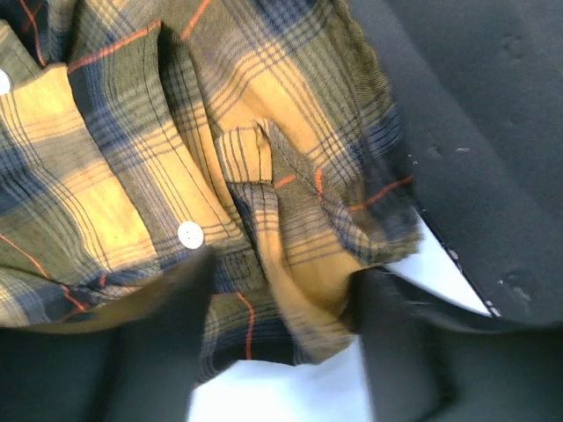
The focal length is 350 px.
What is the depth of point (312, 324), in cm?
13.4
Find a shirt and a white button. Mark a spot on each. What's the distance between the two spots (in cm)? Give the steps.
Shirt: at (239, 118), depth ≈ 14.3 cm
White button: at (190, 233), depth ≈ 15.6 cm
Gap across the image ≈ 5.4 cm
Depth gap = 15.6 - 14.3 = 1.3 cm
Straight-line distance = √(gap across the image² + depth gap²) = √(5.4² + 1.3²) = 5.6 cm
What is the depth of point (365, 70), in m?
0.13
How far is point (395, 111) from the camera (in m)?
0.13
